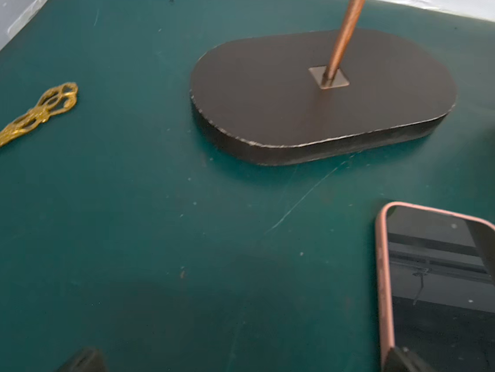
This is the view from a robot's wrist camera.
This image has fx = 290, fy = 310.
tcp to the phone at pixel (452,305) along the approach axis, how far 4.9 cm or so.
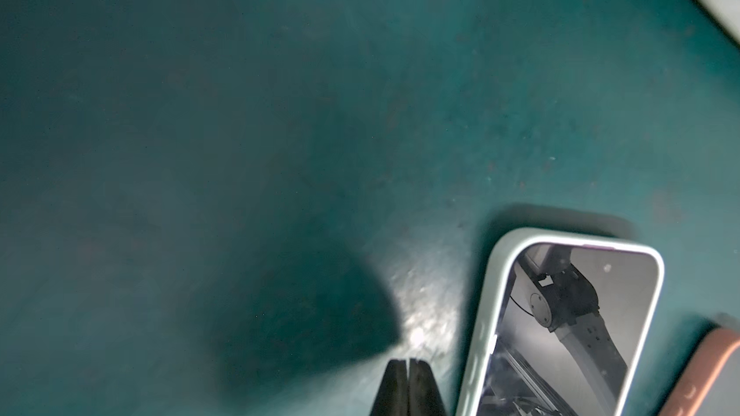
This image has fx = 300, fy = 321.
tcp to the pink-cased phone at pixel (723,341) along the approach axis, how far 3.7 cm or so.
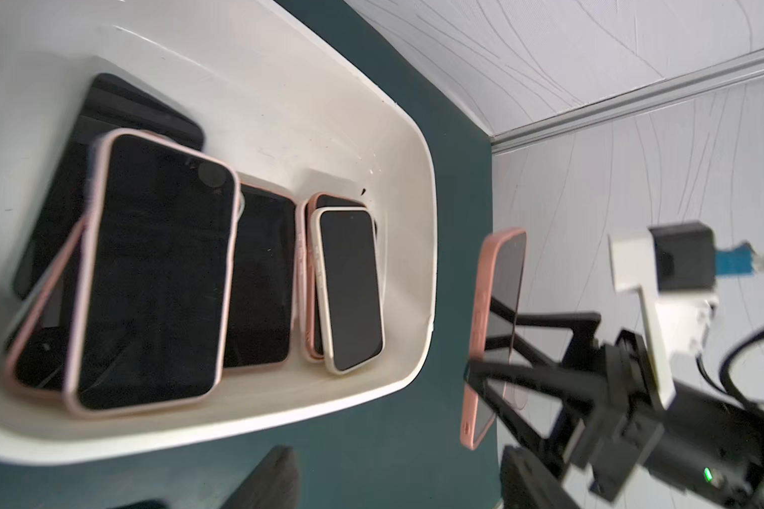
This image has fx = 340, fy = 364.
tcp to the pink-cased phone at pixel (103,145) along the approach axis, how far 13.5 cm or so.
